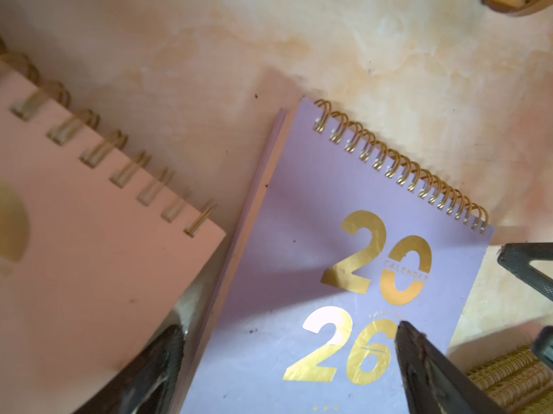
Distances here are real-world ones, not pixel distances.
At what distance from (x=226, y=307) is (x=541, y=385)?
25.7 centimetres

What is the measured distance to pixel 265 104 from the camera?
0.09 metres

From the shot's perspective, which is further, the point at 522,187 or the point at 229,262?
the point at 522,187

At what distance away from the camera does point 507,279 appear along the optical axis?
0.592 feet

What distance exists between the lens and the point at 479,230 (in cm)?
13.6

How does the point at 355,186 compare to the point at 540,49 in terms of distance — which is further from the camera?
the point at 540,49

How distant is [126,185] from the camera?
72 mm

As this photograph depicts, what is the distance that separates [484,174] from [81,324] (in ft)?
0.71

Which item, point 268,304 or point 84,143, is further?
point 268,304

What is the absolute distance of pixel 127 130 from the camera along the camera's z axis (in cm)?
8.1

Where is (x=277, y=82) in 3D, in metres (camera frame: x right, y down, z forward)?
(0.000, -0.048, 0.094)

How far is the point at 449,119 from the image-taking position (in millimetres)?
128

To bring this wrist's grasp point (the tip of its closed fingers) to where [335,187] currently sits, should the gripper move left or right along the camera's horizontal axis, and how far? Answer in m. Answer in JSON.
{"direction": "right", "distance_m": 0.021}

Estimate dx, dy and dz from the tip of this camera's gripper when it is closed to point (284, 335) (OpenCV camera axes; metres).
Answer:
(0.000, 0.003, 0.005)

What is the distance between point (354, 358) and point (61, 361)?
11.8 centimetres

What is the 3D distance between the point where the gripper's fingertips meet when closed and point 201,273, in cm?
4.2

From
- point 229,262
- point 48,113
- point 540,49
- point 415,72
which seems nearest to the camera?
point 48,113

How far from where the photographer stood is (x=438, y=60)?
118 mm

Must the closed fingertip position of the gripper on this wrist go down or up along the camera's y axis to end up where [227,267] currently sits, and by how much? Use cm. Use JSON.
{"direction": "up", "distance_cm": 2.7}

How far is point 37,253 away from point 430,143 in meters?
0.17

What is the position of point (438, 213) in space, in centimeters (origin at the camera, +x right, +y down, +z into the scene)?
(8.7, 0.3, 12.1)

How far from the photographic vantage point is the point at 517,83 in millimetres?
143

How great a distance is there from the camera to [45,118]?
2.48 inches

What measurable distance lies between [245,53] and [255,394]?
0.429 ft

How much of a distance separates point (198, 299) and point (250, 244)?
35 mm

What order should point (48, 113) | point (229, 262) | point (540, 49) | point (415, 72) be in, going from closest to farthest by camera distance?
point (48, 113)
point (229, 262)
point (415, 72)
point (540, 49)

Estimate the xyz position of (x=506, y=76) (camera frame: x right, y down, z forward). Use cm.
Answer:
(14.5, -7.7, 13.8)
